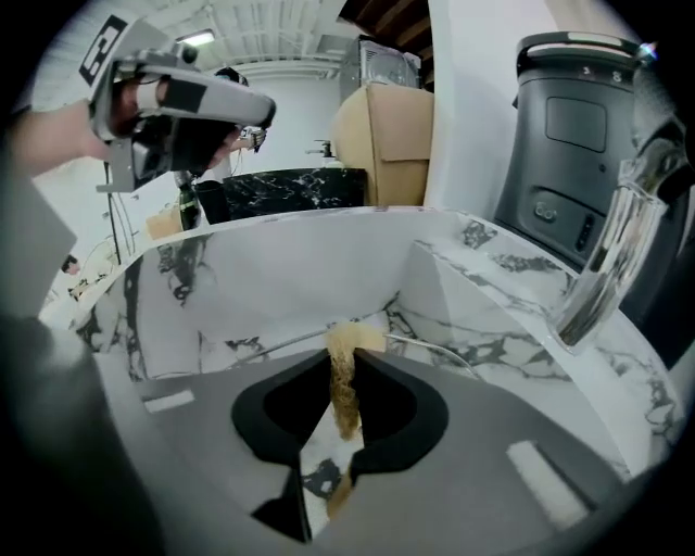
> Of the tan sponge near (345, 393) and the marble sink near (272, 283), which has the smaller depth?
the tan sponge
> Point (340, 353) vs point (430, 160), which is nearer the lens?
point (340, 353)
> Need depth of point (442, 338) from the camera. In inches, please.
about 7.3 inches
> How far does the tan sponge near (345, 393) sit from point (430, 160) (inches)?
about 27.4 inches
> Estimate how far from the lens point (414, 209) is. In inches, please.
about 8.0 inches
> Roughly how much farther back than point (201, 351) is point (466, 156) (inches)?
about 9.9 inches
